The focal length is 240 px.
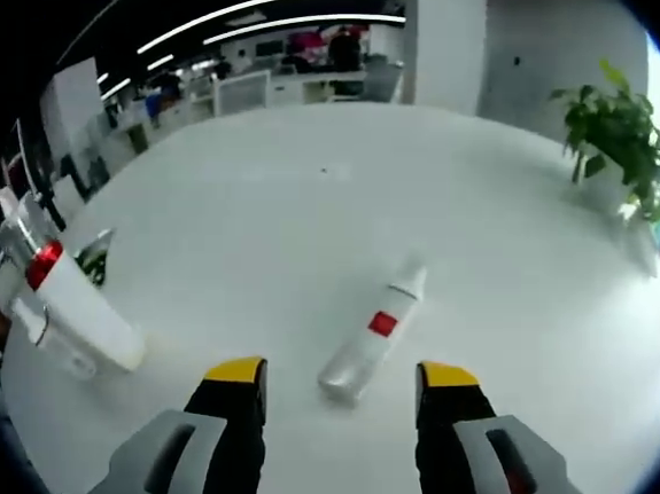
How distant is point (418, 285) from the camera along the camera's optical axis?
0.542 feet

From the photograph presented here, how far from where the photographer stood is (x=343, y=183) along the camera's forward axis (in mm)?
322

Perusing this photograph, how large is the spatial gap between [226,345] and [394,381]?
0.410 feet

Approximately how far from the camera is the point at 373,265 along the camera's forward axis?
0.708 feet

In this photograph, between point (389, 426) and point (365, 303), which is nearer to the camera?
point (389, 426)

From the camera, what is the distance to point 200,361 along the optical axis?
0.503 ft

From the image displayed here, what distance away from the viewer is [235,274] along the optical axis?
8.49 inches

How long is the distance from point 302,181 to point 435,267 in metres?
0.214

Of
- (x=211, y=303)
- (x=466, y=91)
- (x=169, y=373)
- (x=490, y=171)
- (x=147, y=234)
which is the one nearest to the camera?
(x=169, y=373)

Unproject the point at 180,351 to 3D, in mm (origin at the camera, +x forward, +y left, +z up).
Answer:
(158, 122, -84)

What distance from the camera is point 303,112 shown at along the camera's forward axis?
665 mm

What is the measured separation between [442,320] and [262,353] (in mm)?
139

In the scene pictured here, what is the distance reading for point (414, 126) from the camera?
0.530m

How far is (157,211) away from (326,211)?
275 millimetres

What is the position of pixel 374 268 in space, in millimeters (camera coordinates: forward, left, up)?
(213, -40, -19)

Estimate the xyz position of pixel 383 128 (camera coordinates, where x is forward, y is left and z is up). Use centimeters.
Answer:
(50.8, -12.4, 27.5)

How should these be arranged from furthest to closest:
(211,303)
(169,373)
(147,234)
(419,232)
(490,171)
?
1. (490,171)
2. (147,234)
3. (419,232)
4. (211,303)
5. (169,373)

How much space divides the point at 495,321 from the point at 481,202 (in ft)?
0.614

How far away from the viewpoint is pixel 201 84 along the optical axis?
253.4 centimetres

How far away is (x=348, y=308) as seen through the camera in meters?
0.185

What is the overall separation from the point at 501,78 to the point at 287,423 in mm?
3430

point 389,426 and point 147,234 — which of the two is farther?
point 147,234

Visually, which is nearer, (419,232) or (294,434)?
(294,434)
